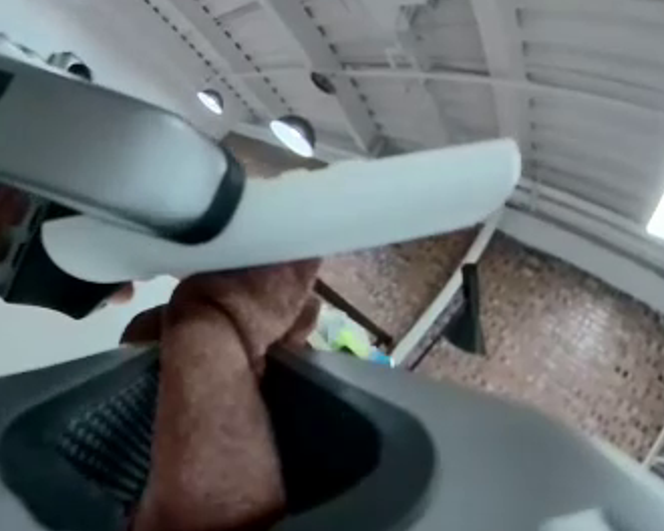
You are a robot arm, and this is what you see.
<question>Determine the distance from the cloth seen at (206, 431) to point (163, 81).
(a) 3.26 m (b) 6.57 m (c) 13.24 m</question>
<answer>b</answer>
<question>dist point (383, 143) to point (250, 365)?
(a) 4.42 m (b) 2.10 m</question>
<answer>a</answer>
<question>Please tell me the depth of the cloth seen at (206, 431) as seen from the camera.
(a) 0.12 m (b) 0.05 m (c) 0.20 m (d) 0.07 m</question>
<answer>d</answer>
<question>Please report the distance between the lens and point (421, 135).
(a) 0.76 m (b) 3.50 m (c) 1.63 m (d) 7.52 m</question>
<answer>b</answer>
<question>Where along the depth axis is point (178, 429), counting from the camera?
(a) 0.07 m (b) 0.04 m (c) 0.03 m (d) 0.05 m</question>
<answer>a</answer>
